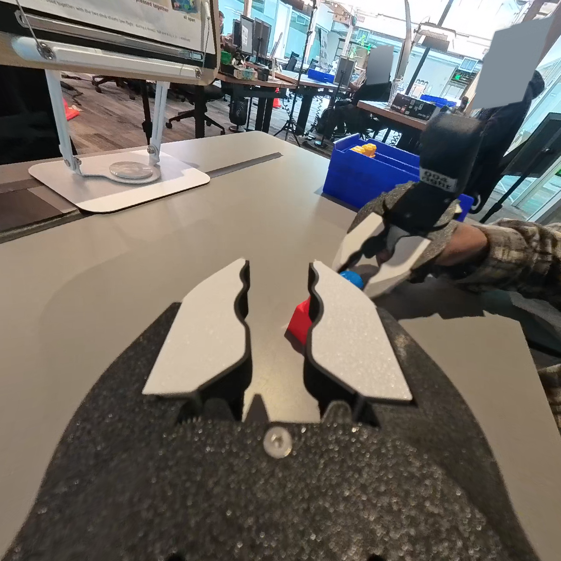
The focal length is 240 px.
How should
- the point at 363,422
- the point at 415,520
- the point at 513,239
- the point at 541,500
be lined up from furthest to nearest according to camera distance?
the point at 513,239, the point at 541,500, the point at 363,422, the point at 415,520

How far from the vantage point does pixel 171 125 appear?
111.01 inches

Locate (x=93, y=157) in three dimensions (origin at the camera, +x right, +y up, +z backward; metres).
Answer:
(-0.323, 0.212, -0.405)

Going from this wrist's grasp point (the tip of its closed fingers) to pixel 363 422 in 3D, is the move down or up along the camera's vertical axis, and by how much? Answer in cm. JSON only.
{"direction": "down", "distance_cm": 4.9}

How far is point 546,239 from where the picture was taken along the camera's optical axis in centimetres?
29.6

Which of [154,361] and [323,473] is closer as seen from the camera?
[323,473]

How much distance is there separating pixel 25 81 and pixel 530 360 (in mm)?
1493

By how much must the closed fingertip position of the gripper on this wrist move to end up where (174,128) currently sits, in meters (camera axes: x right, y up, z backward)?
(-1.284, 1.826, -2.703)

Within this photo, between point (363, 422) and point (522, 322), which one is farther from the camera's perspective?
point (522, 322)

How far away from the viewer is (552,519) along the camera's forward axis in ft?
0.597

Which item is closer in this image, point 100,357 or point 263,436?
point 263,436

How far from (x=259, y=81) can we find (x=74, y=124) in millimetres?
1851

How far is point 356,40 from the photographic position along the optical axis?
15.987 feet

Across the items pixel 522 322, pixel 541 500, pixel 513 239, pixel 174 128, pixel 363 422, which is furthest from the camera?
pixel 174 128

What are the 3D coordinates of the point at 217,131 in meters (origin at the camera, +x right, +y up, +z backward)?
(-0.845, 1.995, -3.160)

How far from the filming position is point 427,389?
0.065m

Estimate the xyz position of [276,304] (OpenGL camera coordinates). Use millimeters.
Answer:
(-5, -28, -274)

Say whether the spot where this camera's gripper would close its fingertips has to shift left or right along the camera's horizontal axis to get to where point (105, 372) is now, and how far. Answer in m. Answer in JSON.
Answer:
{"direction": "left", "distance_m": 0.048}

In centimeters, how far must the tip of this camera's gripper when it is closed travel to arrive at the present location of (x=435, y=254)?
18.0

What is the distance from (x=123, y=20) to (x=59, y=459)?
418 mm

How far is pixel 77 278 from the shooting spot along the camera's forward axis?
0.777 ft

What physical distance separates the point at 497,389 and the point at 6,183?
657 mm

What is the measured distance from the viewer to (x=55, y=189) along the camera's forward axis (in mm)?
322

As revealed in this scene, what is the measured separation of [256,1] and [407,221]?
24.550 ft

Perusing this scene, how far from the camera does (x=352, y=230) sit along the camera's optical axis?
271mm

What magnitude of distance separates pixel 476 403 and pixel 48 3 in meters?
0.563

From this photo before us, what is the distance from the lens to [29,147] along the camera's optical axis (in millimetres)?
860
